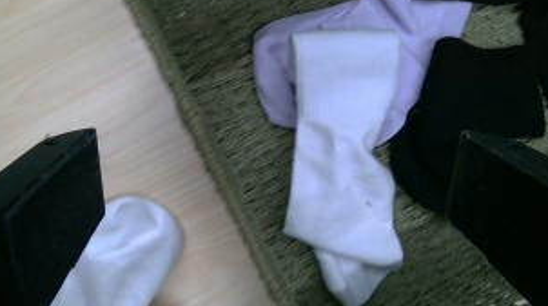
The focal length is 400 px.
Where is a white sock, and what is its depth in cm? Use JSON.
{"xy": [345, 60], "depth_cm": 24.4}
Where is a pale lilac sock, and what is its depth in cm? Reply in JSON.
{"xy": [425, 20], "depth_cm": 28.9}
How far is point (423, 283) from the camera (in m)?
0.28
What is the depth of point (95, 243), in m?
0.29
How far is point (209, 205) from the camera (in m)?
0.29
